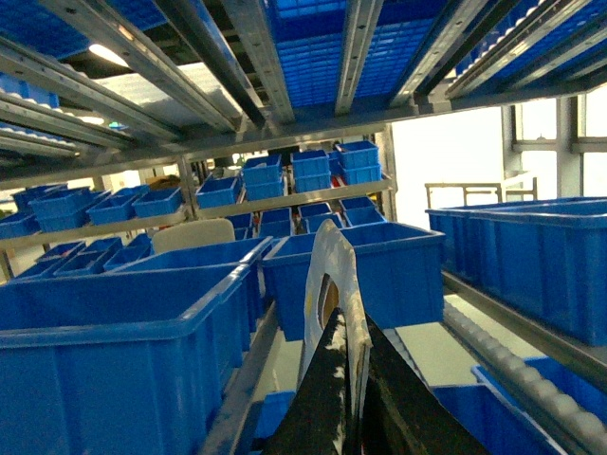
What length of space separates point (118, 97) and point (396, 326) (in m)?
0.66

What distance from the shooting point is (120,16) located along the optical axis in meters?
0.41

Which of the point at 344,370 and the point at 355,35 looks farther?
the point at 355,35

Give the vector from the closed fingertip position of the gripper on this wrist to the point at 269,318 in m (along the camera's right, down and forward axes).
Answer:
(-0.086, 0.132, 0.620)

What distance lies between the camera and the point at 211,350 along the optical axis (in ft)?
1.39

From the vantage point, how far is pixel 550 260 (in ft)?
1.92

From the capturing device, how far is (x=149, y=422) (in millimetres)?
354

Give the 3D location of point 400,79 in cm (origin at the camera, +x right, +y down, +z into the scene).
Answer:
(19.7, -34.4, 83.2)

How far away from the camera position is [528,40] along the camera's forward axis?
64.4cm

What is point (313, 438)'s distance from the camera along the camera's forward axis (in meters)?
0.06

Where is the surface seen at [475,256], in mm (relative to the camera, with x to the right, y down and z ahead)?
(381, 47, 879)

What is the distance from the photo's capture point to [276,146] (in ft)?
3.44

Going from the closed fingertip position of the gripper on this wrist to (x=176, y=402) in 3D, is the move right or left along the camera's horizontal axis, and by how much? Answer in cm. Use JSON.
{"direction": "left", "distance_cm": 13.4}

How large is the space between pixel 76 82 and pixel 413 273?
63.4 cm

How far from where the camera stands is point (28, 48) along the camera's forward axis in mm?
463

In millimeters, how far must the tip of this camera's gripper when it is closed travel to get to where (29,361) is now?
357

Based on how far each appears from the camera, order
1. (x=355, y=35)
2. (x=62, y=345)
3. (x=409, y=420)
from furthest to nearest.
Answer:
(x=355, y=35), (x=62, y=345), (x=409, y=420)

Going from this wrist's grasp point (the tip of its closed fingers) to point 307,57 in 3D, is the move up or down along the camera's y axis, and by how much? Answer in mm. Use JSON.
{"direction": "up", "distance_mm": 332}

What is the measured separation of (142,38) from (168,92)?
0.19 metres

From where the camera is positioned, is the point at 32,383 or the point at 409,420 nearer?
the point at 409,420

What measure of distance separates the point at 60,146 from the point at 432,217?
0.96m

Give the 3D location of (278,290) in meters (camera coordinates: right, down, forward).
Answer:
(-0.063, 0.106, 0.740)

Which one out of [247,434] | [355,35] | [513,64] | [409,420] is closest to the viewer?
[409,420]

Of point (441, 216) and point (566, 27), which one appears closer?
point (566, 27)

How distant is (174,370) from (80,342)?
0.08m

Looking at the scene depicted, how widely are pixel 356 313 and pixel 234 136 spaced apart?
3.207ft

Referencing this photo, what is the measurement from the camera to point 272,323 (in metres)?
0.72
